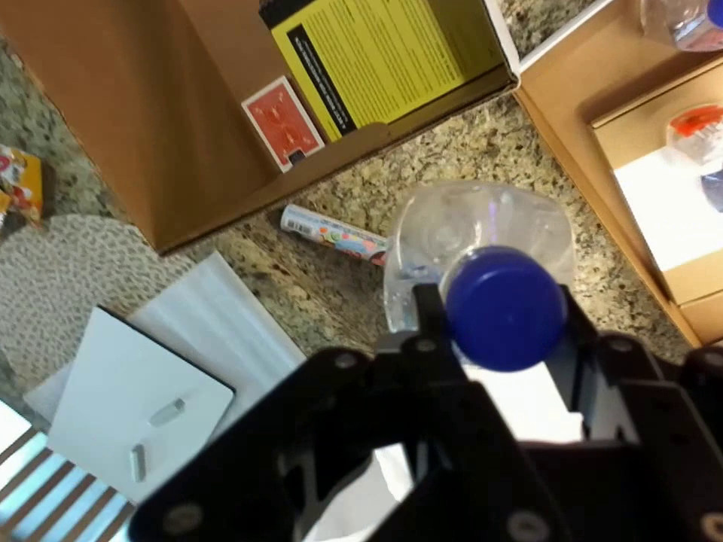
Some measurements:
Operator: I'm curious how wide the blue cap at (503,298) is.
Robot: 3 cm
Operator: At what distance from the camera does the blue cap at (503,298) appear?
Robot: 15 cm
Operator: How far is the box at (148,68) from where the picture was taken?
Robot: 52 cm
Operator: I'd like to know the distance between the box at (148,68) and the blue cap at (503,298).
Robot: 50 cm
